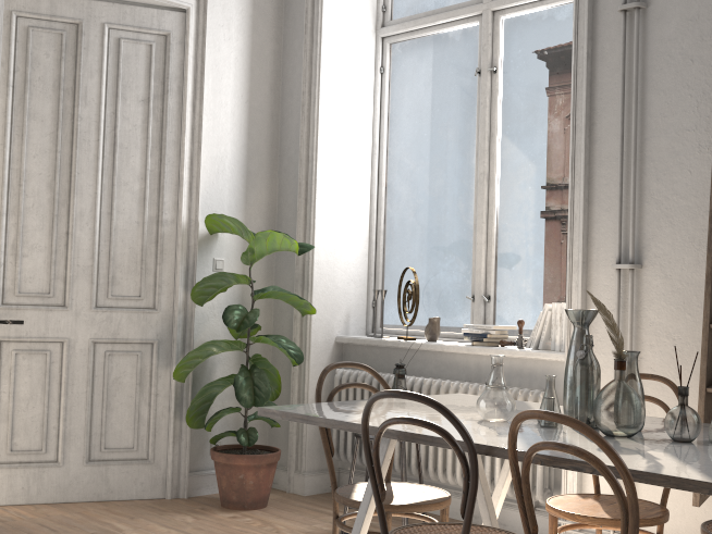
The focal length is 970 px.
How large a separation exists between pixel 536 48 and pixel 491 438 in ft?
10.1

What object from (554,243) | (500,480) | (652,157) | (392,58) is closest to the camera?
(500,480)

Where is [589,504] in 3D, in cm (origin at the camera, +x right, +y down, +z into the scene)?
(86, 87, 355)

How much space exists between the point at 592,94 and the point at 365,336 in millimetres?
2182

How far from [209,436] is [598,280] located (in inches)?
100

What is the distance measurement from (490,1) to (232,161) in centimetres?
178

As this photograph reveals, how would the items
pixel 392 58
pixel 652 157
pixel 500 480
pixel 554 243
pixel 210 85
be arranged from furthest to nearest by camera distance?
pixel 392 58 > pixel 210 85 > pixel 554 243 > pixel 652 157 > pixel 500 480

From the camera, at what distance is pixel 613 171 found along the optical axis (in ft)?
14.2

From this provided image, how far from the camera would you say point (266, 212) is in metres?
5.99

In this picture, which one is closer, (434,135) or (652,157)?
(652,157)

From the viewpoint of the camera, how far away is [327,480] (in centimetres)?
583

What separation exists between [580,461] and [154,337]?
3488 mm

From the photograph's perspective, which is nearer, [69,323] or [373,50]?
[69,323]

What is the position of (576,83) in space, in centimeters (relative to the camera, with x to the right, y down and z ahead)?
(103, -86, 450)

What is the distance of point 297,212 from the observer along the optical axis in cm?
584

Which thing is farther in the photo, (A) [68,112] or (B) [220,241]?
(B) [220,241]

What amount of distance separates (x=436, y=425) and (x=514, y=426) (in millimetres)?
323

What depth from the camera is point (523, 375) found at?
16.3 ft

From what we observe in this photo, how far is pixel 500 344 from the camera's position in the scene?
510cm

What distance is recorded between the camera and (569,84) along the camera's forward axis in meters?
5.13

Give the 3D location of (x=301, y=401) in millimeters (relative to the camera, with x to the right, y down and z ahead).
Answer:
(-329, 807, 5790)

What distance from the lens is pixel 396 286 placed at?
19.6 ft

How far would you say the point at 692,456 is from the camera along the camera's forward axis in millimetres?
2602
